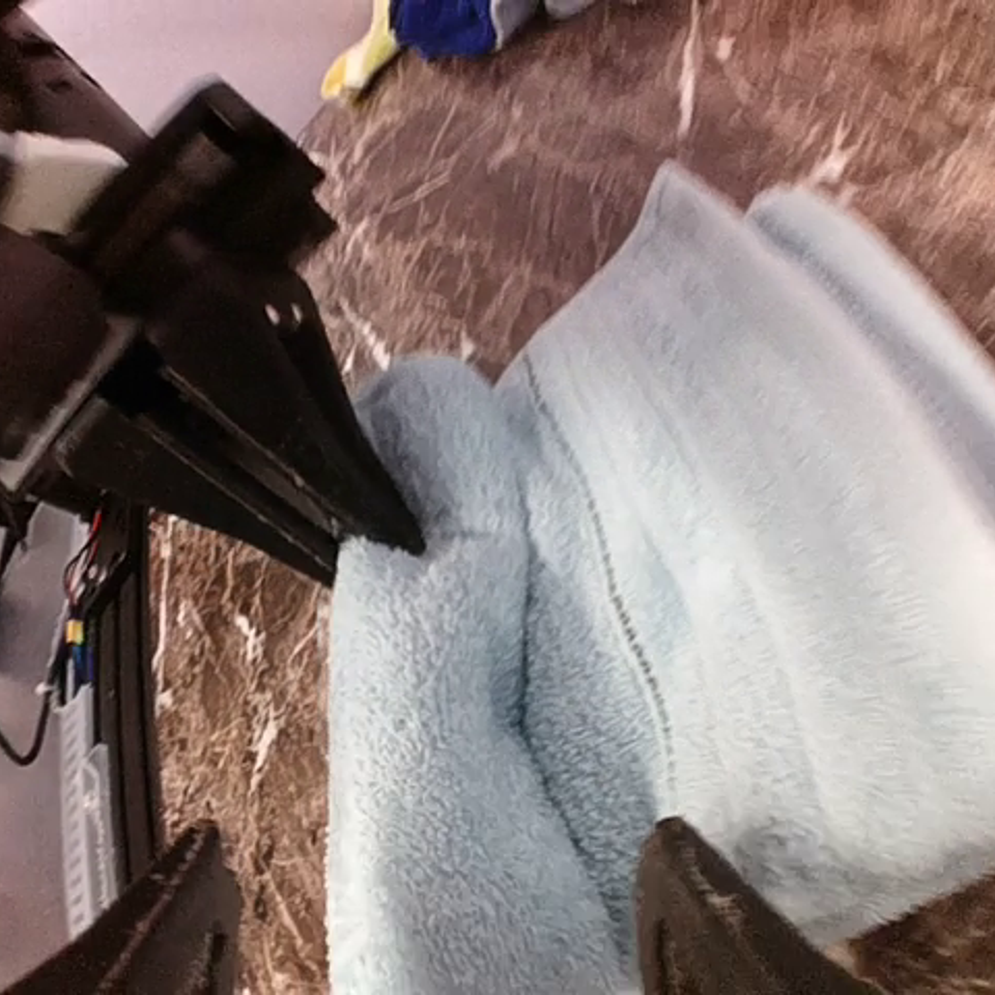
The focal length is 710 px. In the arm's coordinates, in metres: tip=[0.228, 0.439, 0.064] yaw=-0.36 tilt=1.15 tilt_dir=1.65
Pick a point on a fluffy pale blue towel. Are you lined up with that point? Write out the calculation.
Fluffy pale blue towel: at (765, 579)
Going straight down, the gripper lands at: (559, 858)
Offset right in the image ≈ 0.040 m
Offset up in the image ≈ 0.046 m
Image right, in the arm's axes = (cos(yaw), sin(yaw)) = (cos(-0.36), sin(-0.36)) = (0.936, -0.352)
Image up, in the arm's axes = (-sin(yaw), cos(yaw)) = (0.352, 0.936)
Move = offset right · image right + offset up · image up = 0.040 · (0.936, -0.352) + 0.046 · (0.352, 0.936) = (0.054, 0.029) m
Goal = tip + move = (0.228, 0.439) + (0.054, 0.029) = (0.282, 0.468) m
Distance to move = √(0.054² + 0.029²) = 0.061 m
Lined up (within 0.02 m)? 0.061 ≥ 0.02, so no
